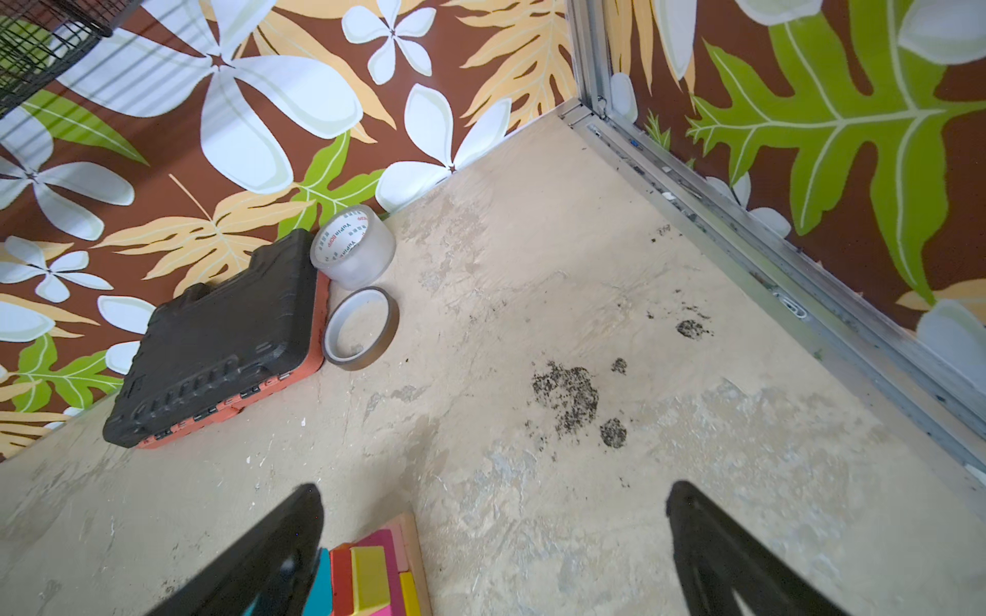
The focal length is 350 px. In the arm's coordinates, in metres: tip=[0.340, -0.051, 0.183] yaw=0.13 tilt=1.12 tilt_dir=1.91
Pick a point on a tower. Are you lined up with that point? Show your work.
Tower: at (373, 576)
Where the gripper would land if it went straight down: (589, 538)
Error right in the image: about -0.121 m
Error up in the image: about -0.018 m
Image right, in the arm's axes = (cos(yaw), sin(yaw)) = (cos(0.13), sin(0.13)) = (0.992, 0.130)
Image up, in the arm's axes = (-sin(yaw), cos(yaw)) = (-0.130, 0.992)
Move = error right * image right + error up * image up = -0.121 * (0.992, 0.130) + (-0.018) * (-0.130, 0.992) = (-0.118, -0.034) m
Target = tip + move = (0.340, -0.051) + (-0.118, -0.034) = (0.222, -0.085) m
Length of the move = sqrt((-0.118)^2 + (-0.034)^2) = 0.123 m
Lined up (within 0.02 m)? 0.123 >= 0.02, so no
